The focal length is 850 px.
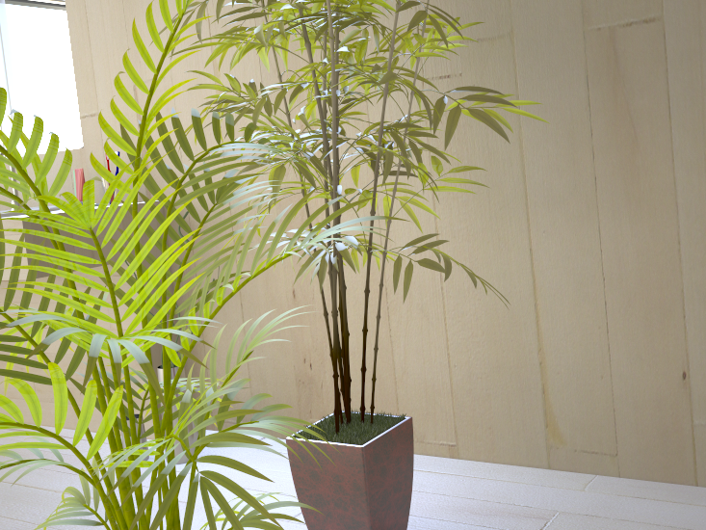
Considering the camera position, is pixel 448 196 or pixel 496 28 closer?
pixel 496 28

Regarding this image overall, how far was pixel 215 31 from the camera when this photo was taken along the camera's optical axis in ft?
8.56

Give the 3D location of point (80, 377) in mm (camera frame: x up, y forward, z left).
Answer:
(-387, 3004, 943)

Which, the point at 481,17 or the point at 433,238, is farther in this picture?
the point at 433,238

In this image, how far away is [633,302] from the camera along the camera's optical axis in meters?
2.02

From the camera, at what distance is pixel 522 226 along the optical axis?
2.15 metres

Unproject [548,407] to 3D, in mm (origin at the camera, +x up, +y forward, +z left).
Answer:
(-363, 2184, -501)

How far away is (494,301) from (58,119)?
178cm

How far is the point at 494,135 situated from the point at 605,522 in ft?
3.13

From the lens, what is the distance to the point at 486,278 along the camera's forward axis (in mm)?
2224

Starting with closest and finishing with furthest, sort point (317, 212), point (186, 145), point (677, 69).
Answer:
point (317, 212)
point (186, 145)
point (677, 69)

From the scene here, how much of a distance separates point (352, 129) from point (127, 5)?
0.97m

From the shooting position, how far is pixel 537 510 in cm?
197

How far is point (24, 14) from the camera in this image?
310 centimetres

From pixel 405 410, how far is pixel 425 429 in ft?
0.25

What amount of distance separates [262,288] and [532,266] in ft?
2.95

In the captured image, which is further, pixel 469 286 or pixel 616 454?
pixel 469 286

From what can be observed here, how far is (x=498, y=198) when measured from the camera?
2171 mm

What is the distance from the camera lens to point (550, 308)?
214 centimetres

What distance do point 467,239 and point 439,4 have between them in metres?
0.62

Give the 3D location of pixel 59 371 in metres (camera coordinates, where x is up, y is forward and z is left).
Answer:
(-0.13, 1.06, 0.36)

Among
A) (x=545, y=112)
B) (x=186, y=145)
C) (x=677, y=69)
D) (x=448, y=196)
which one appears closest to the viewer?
(x=186, y=145)

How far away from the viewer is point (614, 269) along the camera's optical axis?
2032 millimetres
